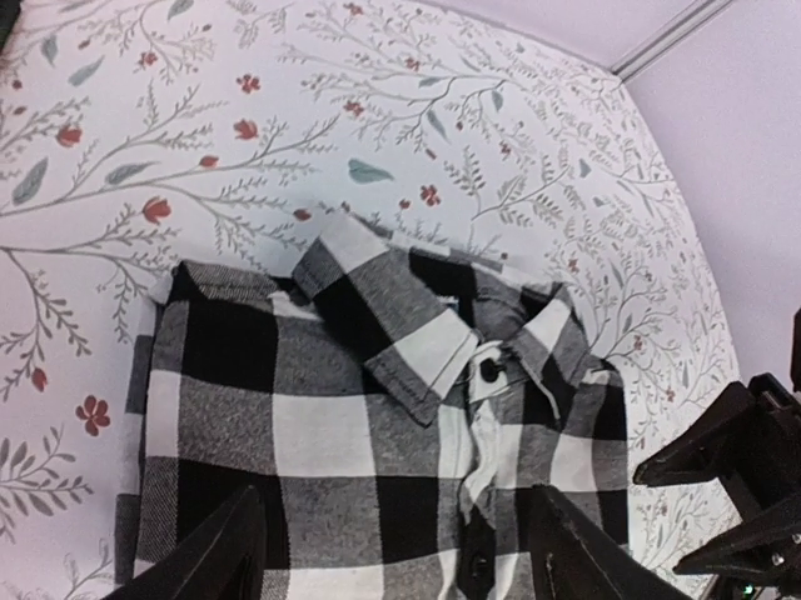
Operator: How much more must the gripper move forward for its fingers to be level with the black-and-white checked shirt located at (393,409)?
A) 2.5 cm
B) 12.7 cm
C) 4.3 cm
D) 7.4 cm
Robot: D
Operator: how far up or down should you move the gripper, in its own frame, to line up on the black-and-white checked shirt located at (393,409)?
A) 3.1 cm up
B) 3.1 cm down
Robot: B
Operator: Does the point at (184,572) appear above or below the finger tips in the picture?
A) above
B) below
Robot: B
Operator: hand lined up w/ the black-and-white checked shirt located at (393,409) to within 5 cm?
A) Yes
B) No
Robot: A
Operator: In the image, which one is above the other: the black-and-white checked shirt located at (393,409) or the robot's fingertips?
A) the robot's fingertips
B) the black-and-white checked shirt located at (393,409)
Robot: B
